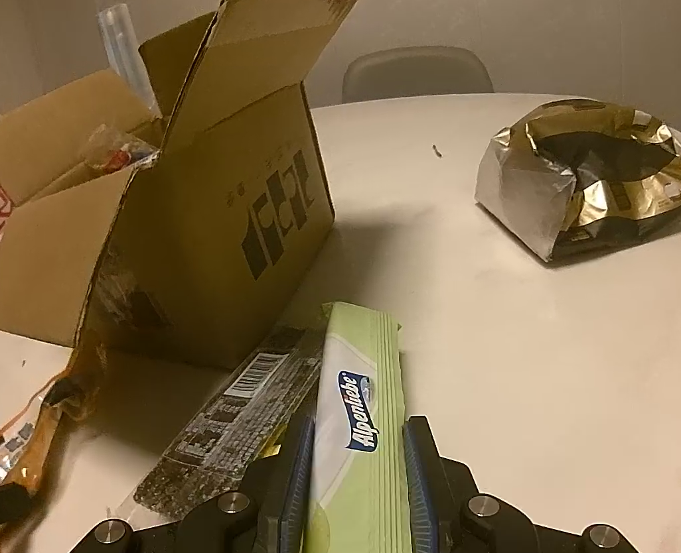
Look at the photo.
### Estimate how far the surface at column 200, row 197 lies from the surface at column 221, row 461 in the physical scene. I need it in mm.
Somewhere around 105 millimeters.

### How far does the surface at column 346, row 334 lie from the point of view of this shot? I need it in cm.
The surface at column 346, row 334 sits about 15.6 centimeters away.

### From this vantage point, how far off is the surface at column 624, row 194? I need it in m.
0.224 meters, roughly.

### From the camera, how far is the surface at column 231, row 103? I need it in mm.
Estimated at 164 millimeters.

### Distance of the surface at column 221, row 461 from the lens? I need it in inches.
I'd say 5.1 inches.

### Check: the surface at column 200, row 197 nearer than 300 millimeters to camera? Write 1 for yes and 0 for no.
1

